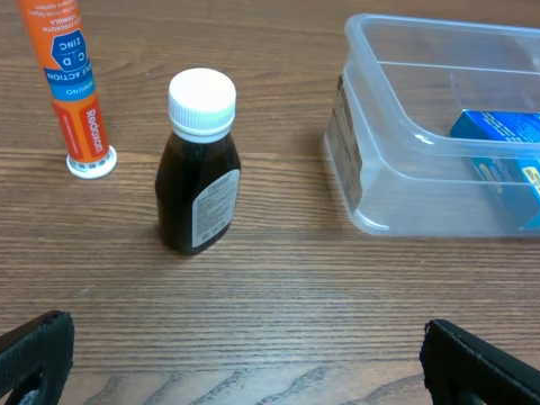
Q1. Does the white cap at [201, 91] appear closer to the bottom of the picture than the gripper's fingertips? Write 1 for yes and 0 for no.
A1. 0.

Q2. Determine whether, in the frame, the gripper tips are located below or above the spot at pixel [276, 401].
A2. In the frame, the gripper tips are above the spot at pixel [276, 401].

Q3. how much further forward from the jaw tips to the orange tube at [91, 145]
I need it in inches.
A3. 6.4 in more.

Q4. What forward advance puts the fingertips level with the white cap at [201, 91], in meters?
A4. Close to 0.091 m.

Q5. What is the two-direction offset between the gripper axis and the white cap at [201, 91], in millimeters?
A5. Move the gripper 19 mm to the left and 46 mm up.

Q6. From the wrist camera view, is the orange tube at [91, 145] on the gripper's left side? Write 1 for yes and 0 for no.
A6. 1

